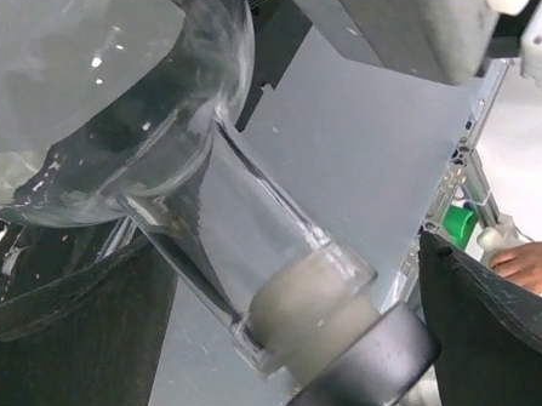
The z-distance from the camera to pixel <184, 313> is 39.1 cm.
Pixel <378, 359> appears at a camera distance of 9.7 cm.
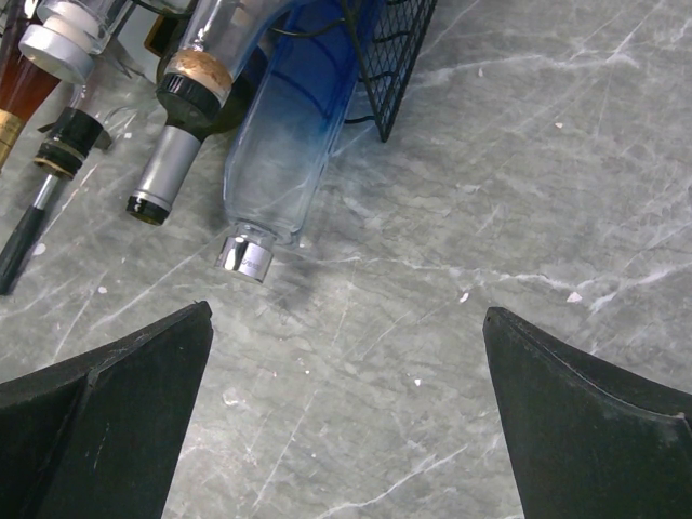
The z-distance from the camera to pixel <260, 268> is 30.5 cm.
Pixel <522, 87> appears at a camera distance of 36.7 cm.
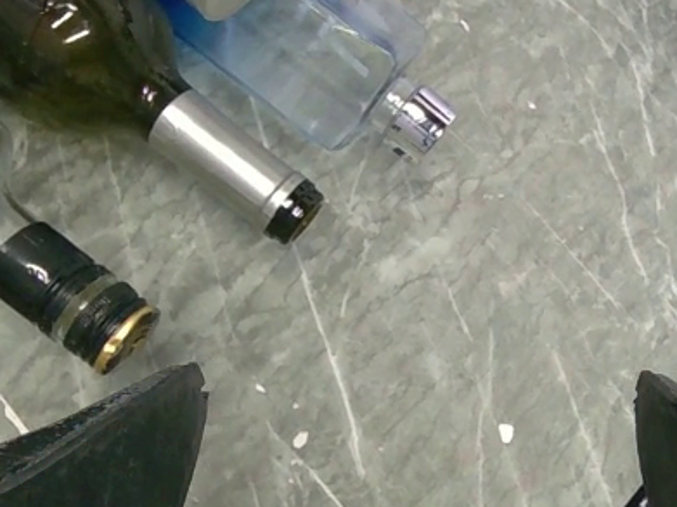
The z-distance from the camera to pixel <380, 217> is 39.7 cm.
Pixel <324, 433> appears at a camera distance of 33.7 cm.
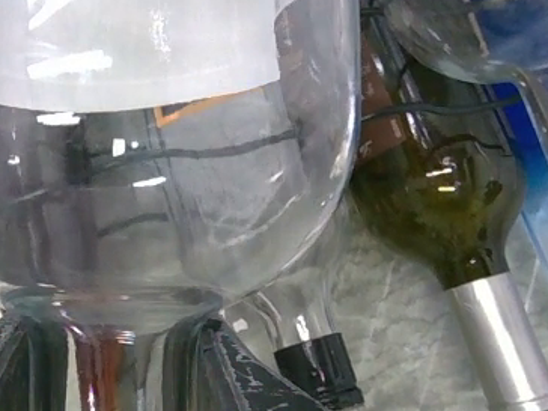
The z-distance from the camera to pixel <190, 175> is 11.2 cm.
Pixel <511, 172> appears at a camera distance of 30.9 cm.
